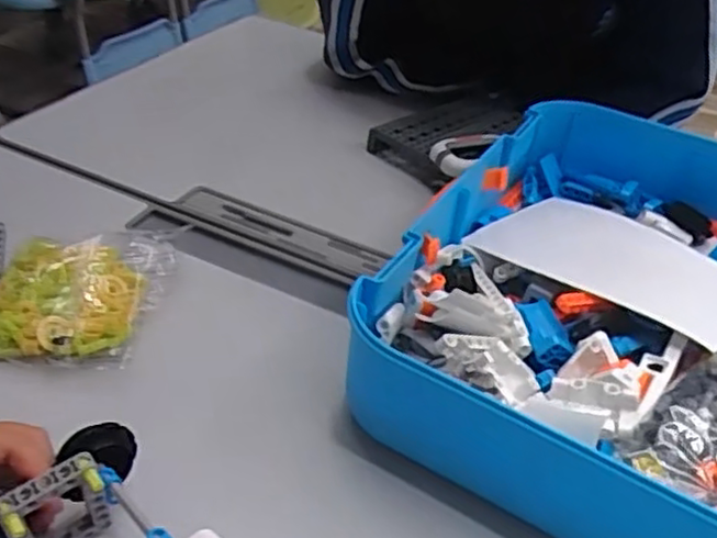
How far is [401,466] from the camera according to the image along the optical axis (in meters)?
0.475

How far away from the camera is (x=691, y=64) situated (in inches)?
30.27

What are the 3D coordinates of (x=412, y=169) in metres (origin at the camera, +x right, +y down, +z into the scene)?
(0.054, -0.101, 0.771)

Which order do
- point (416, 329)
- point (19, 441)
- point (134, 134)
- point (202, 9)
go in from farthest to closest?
point (202, 9)
point (134, 134)
point (416, 329)
point (19, 441)

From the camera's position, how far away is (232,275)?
61.3 centimetres

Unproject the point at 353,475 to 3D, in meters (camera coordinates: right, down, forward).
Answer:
(-0.004, 0.132, 0.480)

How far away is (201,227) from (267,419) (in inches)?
8.23

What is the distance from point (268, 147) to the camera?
866 millimetres

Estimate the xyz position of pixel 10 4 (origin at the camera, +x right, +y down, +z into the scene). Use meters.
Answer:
(-0.836, -0.635, 1.775)

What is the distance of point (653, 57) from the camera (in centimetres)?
78.7

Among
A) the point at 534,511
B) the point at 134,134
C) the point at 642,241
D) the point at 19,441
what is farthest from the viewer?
the point at 134,134

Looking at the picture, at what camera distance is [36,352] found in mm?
503

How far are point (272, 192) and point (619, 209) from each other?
0.372 m

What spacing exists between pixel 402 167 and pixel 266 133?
0.187 m

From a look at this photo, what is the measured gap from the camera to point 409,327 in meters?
0.520

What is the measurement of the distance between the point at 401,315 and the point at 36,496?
0.263 meters

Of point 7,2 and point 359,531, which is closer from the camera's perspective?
point 359,531

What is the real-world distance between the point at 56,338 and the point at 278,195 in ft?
1.266

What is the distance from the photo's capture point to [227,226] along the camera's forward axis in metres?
0.653

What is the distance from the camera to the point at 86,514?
0.410 metres

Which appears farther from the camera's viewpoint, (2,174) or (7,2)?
(7,2)

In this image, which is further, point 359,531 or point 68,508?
point 359,531

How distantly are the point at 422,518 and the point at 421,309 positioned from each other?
13.7 centimetres
